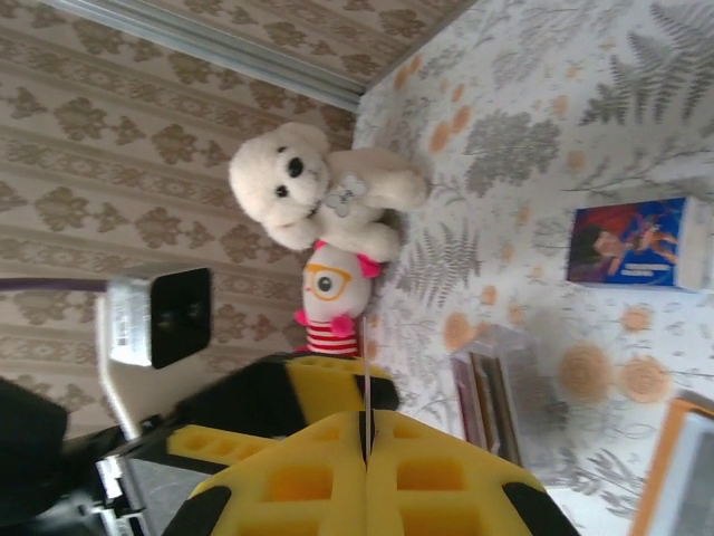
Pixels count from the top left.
Question: Which sits further from the lens, the spot at pixel 64,401 or the spot at pixel 666,363?
[A] the spot at pixel 64,401
[B] the spot at pixel 666,363
Answer: [A] the spot at pixel 64,401

Question: I'd like the distance from the camera to the spot at pixel 81,399.
[A] 39.9cm
[B] 15.0cm
[C] 24.5cm
[D] 65.2cm
Answer: [D] 65.2cm

Question: What is the true 3D distance from the spot at pixel 98,36 to the spot at pixel 64,401?
[A] 488.4cm
[B] 56.4cm
[C] 115.8cm
[D] 237.8cm
Answer: [B] 56.4cm

Question: Quick one: depth of the spot at pixel 370,19?
[A] 38.2cm
[B] 103.2cm
[C] 23.3cm
[D] 62.8cm
Answer: [D] 62.8cm

Question: If you measured from the camera, would the spot at pixel 621,120 or the spot at pixel 354,326 be closer?
[A] the spot at pixel 354,326
[B] the spot at pixel 621,120
Answer: [B] the spot at pixel 621,120

Question: Camera distance of the spot at pixel 98,36?
[A] 98.9cm
[B] 67.5cm
[C] 144.9cm
[D] 212.5cm
Answer: [B] 67.5cm

